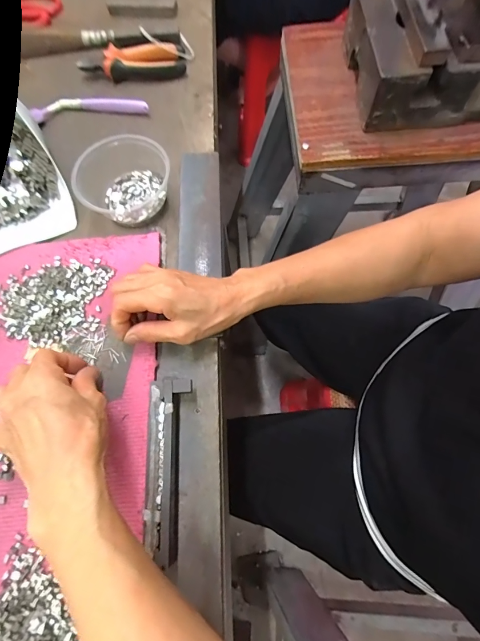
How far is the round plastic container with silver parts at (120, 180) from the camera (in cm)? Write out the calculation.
Edge pixels: (70, 180), (168, 180)
Real span across the line of sight ≈ 11.4 cm
Span in the image = 168 - 70 = 98 px
Focal length ≈ 340 px
Distance = focal length × real span / span in the image = 340 × 11.4 / 98 = 39.6 cm
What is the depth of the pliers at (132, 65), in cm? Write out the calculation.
Edge pixels: (78, 65), (186, 61)
Real span across the line of sight ≈ 15.8 cm
Span in the image = √((186 - 78)² + (65 - 61)²) = 108 px
Distance = focal length × real span / span in the image = 340 × 15.8 / 108 = 49.7 cm
